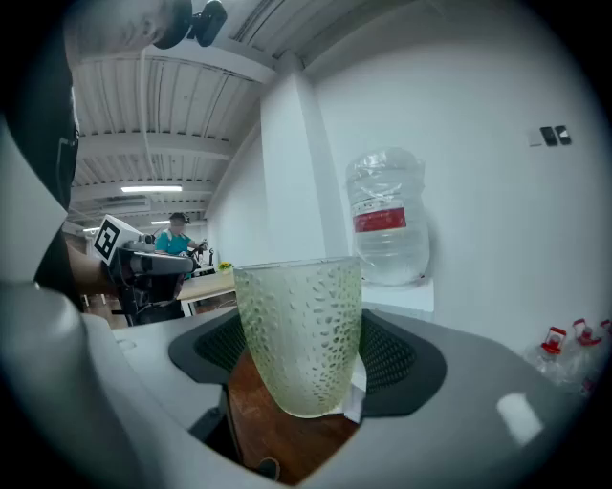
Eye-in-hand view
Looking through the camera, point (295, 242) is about 38.1 inches away.
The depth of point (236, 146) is 82.7 inches.
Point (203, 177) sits 130.5 inches from the camera.
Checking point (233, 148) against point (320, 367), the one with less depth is point (320, 367).
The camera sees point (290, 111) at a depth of 33.6 inches.
